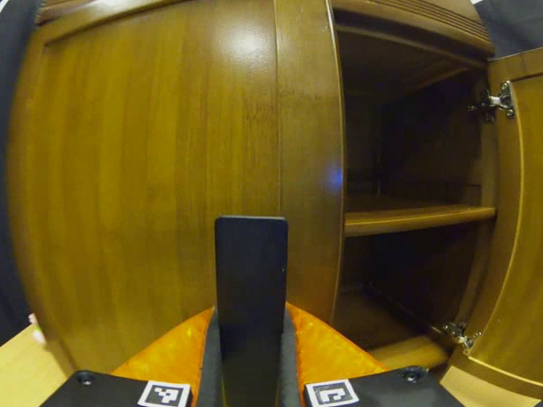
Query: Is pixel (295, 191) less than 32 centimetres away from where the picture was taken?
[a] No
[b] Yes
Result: [b]
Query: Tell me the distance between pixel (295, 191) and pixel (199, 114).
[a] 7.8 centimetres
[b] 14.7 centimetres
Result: [a]
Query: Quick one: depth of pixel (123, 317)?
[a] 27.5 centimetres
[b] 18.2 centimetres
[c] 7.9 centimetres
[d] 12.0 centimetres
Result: [b]
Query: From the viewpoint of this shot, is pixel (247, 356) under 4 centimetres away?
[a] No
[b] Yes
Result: [a]
